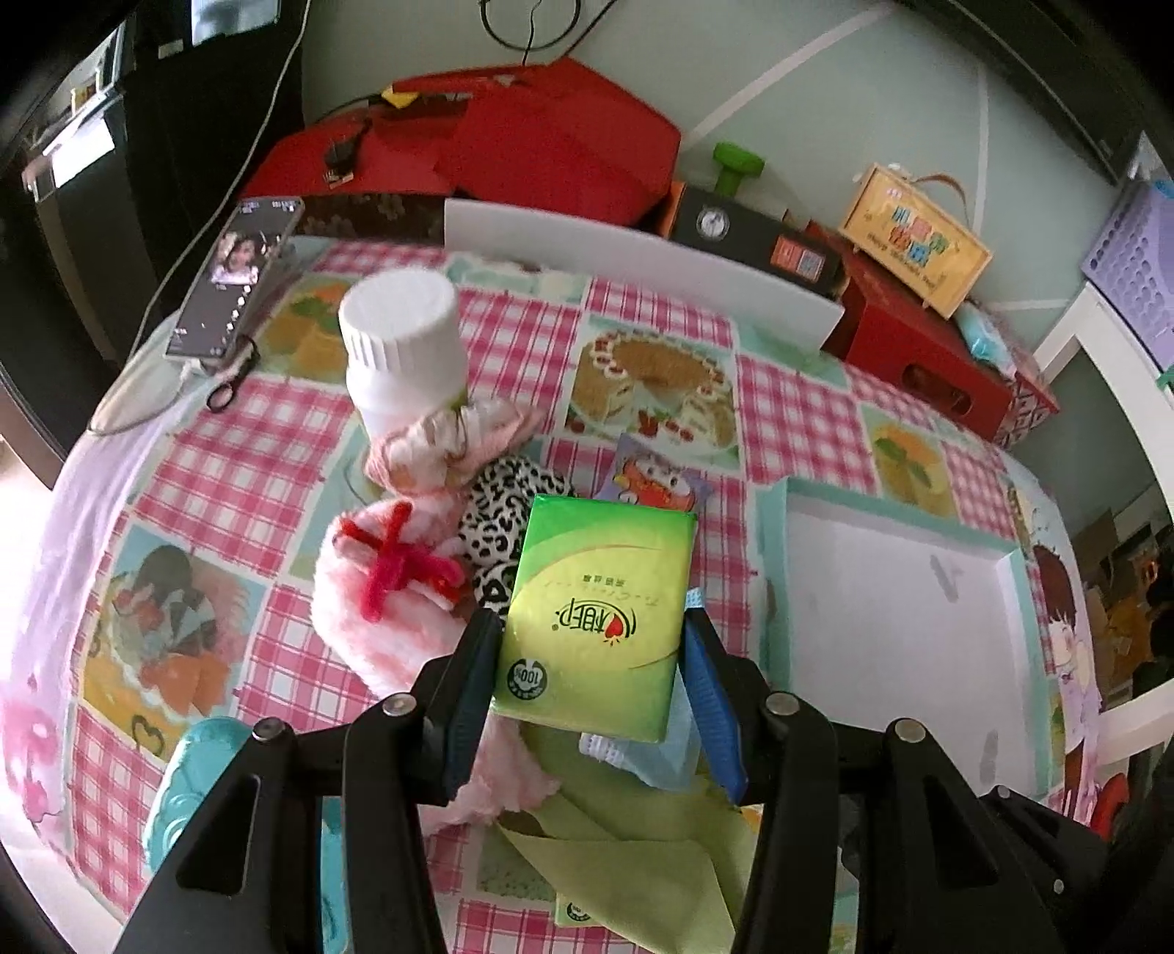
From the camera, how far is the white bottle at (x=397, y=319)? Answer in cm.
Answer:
15.1 centimetres
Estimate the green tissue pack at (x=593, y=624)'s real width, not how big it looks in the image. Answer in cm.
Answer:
4.4 centimetres
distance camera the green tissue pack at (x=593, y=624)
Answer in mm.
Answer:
111 millimetres
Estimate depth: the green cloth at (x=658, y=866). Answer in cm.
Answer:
13.0 centimetres
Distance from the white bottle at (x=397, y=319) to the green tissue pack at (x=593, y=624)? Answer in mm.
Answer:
131 millimetres
